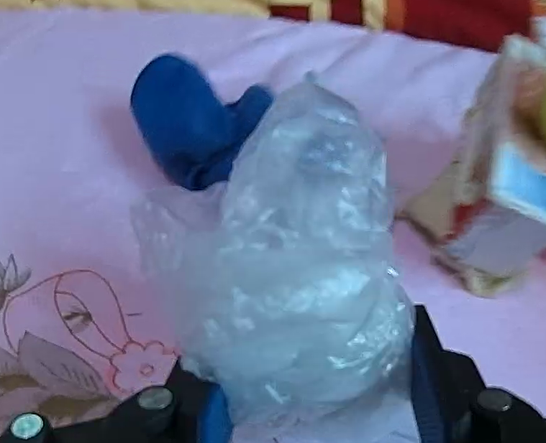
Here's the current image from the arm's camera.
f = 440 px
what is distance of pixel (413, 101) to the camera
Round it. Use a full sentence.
From the viewpoint of this photo, pixel (413, 101) is 30 centimeters away.
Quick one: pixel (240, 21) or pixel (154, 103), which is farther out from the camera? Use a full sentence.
Between pixel (240, 21) and pixel (154, 103), the one that lies farther from the camera is pixel (240, 21).
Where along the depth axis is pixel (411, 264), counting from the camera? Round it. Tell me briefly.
Judging by eye, pixel (411, 264) is 19 centimeters from the camera.
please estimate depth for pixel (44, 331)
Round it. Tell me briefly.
Looking through the camera, pixel (44, 331) is about 15 centimeters away.
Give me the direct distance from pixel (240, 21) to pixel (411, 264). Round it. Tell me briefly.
The distance of pixel (240, 21) from pixel (411, 264) is about 31 centimeters.
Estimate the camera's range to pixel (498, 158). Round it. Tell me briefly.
Measured from the camera, pixel (498, 158) is 15 centimeters away.
